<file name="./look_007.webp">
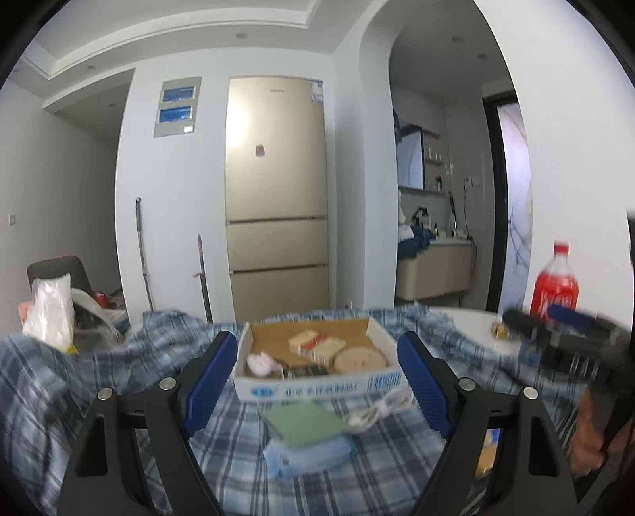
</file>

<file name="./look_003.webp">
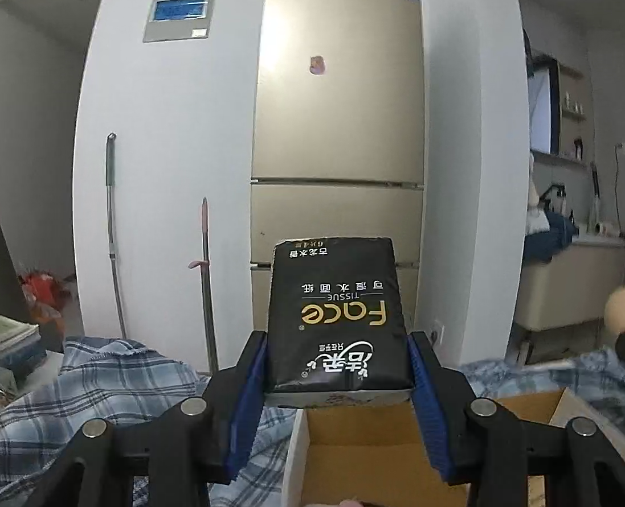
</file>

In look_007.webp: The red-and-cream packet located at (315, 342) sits 406 mm from the camera.
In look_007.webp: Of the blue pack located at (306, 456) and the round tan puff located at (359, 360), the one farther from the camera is the round tan puff.
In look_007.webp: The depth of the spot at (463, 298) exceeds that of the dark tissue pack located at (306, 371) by 1726 mm.
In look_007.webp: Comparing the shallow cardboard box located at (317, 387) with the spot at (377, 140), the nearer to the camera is the shallow cardboard box located at (317, 387).
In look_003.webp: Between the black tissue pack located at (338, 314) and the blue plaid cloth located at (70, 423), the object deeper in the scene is the blue plaid cloth.
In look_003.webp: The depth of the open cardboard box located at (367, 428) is 248 mm.
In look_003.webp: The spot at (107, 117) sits 1347 mm from the camera.
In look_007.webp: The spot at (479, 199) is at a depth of 1779 mm.
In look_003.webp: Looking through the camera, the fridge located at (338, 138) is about 982 mm away.
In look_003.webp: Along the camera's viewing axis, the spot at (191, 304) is 1533 mm out.
